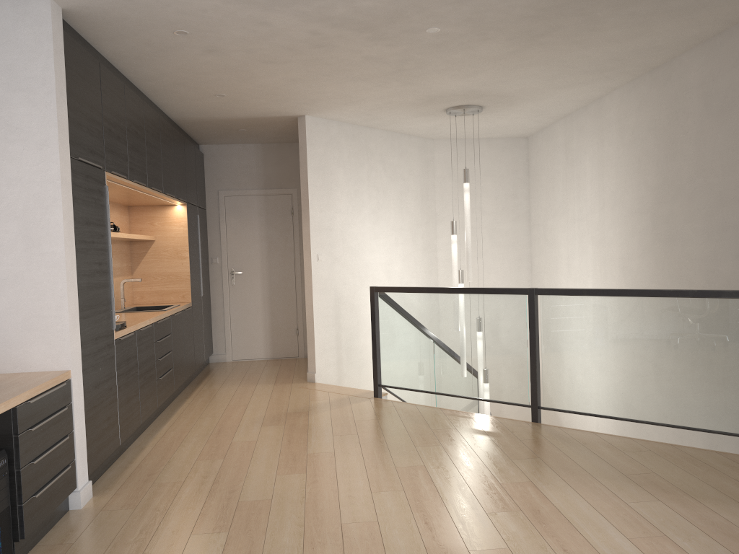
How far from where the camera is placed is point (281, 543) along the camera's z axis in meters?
2.93

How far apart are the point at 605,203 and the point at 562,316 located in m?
2.01

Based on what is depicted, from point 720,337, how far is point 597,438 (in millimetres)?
1024

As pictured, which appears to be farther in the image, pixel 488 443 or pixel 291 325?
pixel 291 325

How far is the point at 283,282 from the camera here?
8.03 m

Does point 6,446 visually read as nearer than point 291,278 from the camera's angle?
Yes

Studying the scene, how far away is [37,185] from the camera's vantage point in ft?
11.0

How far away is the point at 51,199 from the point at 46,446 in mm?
1259

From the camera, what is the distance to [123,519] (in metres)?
3.27

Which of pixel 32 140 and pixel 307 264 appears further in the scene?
pixel 307 264

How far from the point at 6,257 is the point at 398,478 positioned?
2.45 metres

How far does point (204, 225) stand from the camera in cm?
773

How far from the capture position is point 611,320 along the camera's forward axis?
4.38m

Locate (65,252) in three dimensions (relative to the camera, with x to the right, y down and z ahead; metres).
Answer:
(-1.61, -0.13, 3.38)

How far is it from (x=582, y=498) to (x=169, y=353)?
145 inches

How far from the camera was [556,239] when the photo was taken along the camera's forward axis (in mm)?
7378

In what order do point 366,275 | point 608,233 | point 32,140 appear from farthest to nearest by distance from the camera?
point 366,275, point 608,233, point 32,140

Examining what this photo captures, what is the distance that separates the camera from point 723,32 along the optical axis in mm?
4279

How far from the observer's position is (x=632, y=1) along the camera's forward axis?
3686 mm

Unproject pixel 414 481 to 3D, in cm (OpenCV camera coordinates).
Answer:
(26, 117, 365)

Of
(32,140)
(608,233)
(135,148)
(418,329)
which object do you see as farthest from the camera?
(608,233)

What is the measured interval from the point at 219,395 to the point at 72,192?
119 inches

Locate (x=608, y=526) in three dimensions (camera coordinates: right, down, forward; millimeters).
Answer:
(1111, 1162, 2981)
